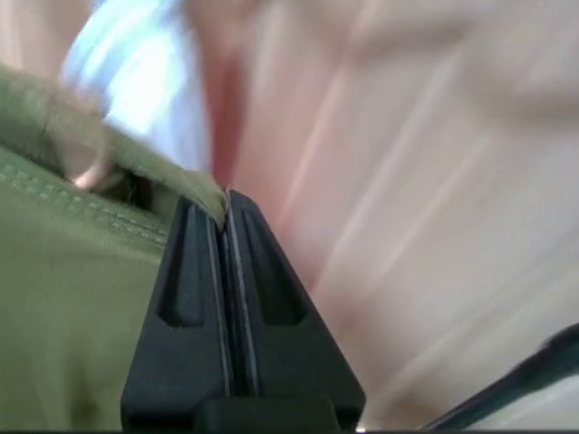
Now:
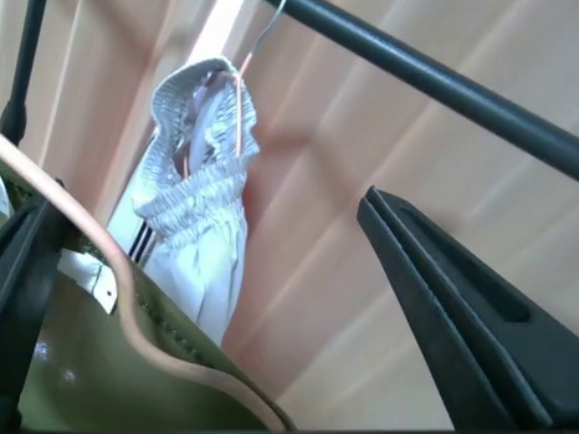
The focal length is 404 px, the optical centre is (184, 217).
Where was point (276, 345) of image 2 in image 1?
[307, 226]
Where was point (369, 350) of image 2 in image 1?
[405, 202]
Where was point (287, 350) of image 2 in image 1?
[319, 228]
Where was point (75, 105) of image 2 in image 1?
[27, 29]
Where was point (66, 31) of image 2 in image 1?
out of view
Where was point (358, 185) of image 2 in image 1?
[349, 13]
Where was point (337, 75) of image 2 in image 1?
out of view
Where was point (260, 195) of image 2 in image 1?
[245, 65]
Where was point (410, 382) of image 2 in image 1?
[457, 225]
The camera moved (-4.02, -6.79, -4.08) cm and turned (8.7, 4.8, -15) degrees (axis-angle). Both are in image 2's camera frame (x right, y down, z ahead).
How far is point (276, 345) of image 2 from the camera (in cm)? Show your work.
Match in image 1: (307, 226)
Lens distortion: small
Without the rotation = (307, 226) rotated by (-8.7, -4.8, 15) degrees = (259, 314)
Shift in y = 314 − 345 = -31 px
Pixels from centre = 314 − 217 = 97 px
Depth = (focal length × move down − pixels from centre × move ahead) ÷ shift = (404 × (-6.79) − 97 × (-4.08)) ÷ (-31) = (-2743.16 − (-395.76)) ÷ (-31) = -2347.4 ÷ (-31) = 75.7 cm
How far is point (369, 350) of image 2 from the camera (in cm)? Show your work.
Match in image 1: (405, 202)
Lens distortion: small
Without the rotation = (405, 202) rotated by (-8.7, -4.8, 15) degrees = (355, 314)
Shift in y = 314 − 350 = -36 px
Pixels from centre = 314 − 217 = 97 px
Depth = (focal length × move down − pixels from centre × move ahead) ÷ shift = (404 × (-6.79) − 97 × (-4.08)) ÷ (-36) = (-2743.16 − (-395.76)) ÷ (-36) = -2347.4 ÷ (-36) = 65.2 cm
